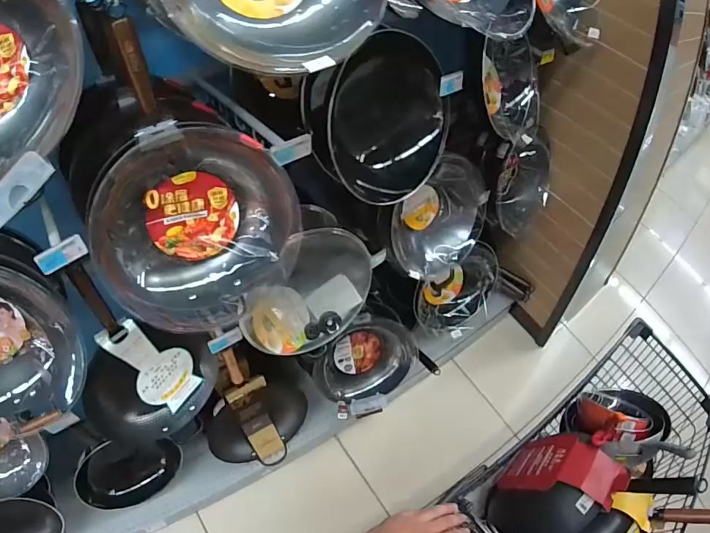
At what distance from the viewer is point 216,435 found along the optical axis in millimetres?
1222

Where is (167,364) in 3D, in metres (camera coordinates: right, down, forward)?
(-0.425, 0.224, 0.950)

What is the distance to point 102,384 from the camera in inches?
31.39

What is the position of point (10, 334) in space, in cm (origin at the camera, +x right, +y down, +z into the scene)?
(-63.0, 11.7, 64.8)

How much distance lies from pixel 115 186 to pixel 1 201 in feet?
0.658

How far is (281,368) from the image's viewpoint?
137.8 centimetres

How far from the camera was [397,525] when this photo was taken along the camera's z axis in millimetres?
498

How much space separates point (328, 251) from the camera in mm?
978

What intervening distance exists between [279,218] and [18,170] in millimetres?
413

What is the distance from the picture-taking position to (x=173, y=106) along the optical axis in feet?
2.773

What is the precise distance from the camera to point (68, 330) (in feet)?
2.062

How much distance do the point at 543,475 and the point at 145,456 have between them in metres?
1.081

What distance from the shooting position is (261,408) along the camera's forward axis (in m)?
1.325

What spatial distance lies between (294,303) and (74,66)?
0.778m

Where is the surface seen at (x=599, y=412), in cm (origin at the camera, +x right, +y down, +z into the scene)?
(69.9, 36.4, 106.7)

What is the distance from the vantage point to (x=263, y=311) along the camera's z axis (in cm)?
106.8
